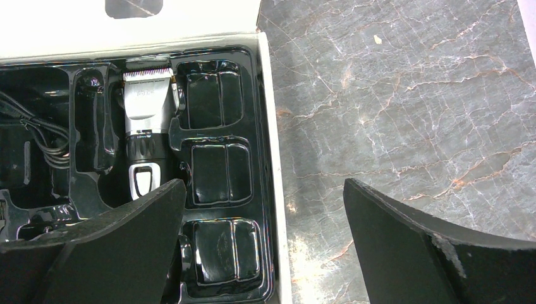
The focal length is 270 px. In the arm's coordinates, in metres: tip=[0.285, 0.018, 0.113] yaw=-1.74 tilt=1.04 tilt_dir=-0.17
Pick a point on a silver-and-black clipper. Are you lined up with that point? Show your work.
Silver-and-black clipper: at (146, 120)
Where the gripper would land, going straight down: (265, 187)
Error right in the picture ≈ -0.092 m
Error up in the picture ≈ 0.051 m
Picture right, in the arm's axes = (cos(yaw), sin(yaw)) = (cos(-1.74), sin(-1.74)) = (-0.168, -0.986)
Picture up, in the arm's axes = (-sin(yaw), cos(yaw)) = (0.986, -0.168)
Move = error right * picture right + error up * picture up = -0.092 * (-0.168, -0.986) + 0.051 * (0.986, -0.168) = (0.066, 0.082) m
Target = tip + move = (0.285, 0.018) + (0.066, 0.082) = (0.351, 0.100) m
Length of the move = sqrt(0.066^2 + 0.082^2) = 0.105 m
Lined up (within 0.02 m)? 0.105 >= 0.02, so no
